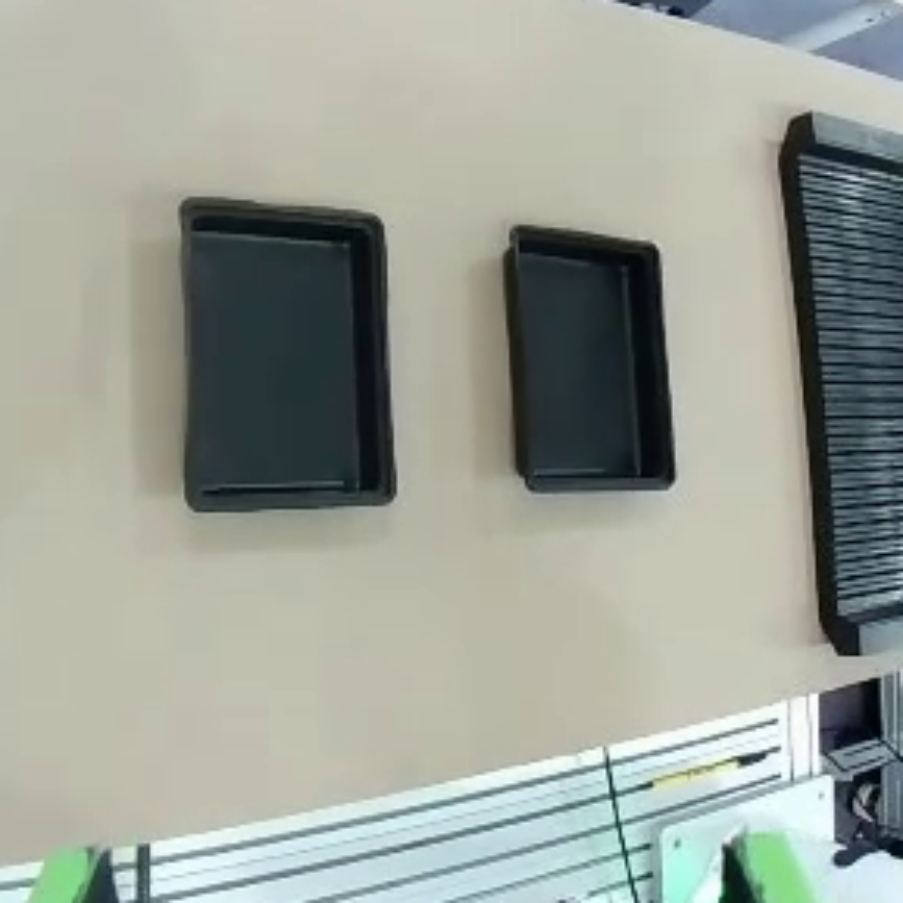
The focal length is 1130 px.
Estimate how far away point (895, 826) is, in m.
2.17
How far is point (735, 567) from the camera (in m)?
0.90
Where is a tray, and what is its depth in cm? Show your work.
Position in the image: (282, 285)
Opposite edges: (190, 356), (386, 353)
Span in pixels = sqrt((386 - 190)**2 + (356 - 353)**2) = 196 px
Actual span ~ 12.7 cm
Depth = focal length * actual span / span in pixels = 1130 * 12.7 / 196 = 73.2 cm
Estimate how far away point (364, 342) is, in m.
0.73
